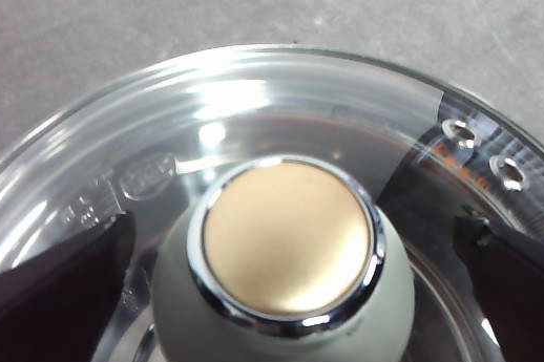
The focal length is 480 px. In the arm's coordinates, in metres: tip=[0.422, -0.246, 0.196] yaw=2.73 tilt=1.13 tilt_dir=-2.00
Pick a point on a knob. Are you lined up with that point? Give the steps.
Knob: pixel (286, 236)
Spot straight below the gripper: (296, 222)
Gap right in the image ≈ -0.003 m
Gap up in the image ≈ -0.014 m
Image right, in the arm's axes = (cos(yaw), sin(yaw)) = (cos(2.73), sin(2.73)) = (-0.916, 0.400)
Image up, in the arm's axes = (-sin(yaw), cos(yaw)) = (-0.400, -0.916)
Move = gap right × image right + gap up × image up = -0.003 × (-0.916, 0.400) + (-0.014) × (-0.400, -0.916) = (0.008, 0.012) m
Goal = tip + move = (0.422, -0.246) + (0.008, 0.012) = (0.430, -0.234) m
Distance to move = √(0.008² + 0.012²) = 0.014 m
Lined up (within 0.02 m)? 0.014 < 0.02, so yes
